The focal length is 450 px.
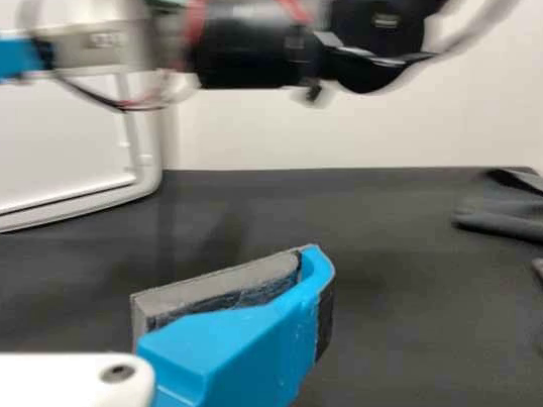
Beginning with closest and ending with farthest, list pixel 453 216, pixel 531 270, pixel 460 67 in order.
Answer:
pixel 531 270, pixel 453 216, pixel 460 67

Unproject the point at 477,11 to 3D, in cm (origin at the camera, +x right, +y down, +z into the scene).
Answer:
(27.6, -25.7, 63.2)

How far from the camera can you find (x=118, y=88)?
610 mm

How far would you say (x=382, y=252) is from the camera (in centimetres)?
47.5

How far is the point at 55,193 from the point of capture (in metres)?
0.60

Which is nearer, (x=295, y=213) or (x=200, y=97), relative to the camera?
(x=295, y=213)

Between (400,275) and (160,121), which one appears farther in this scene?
(160,121)

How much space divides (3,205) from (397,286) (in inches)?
19.34

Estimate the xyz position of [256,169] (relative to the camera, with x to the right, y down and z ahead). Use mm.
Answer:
(-25, -57, 753)

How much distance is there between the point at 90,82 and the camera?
590 mm

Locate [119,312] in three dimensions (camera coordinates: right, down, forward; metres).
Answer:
(-0.137, 0.099, 0.403)

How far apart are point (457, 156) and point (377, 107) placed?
0.14 meters

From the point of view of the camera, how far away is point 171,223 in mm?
578

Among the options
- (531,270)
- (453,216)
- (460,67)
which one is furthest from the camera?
(460,67)

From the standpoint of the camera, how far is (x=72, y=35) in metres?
0.26

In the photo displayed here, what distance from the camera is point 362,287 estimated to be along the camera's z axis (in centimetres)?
41.8

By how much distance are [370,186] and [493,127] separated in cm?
20.7

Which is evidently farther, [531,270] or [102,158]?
[102,158]

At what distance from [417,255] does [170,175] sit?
1.450ft

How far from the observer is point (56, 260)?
1.657ft

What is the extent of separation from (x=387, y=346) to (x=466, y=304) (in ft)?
0.30

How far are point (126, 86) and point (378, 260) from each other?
0.41m

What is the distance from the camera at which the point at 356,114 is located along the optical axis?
0.70m
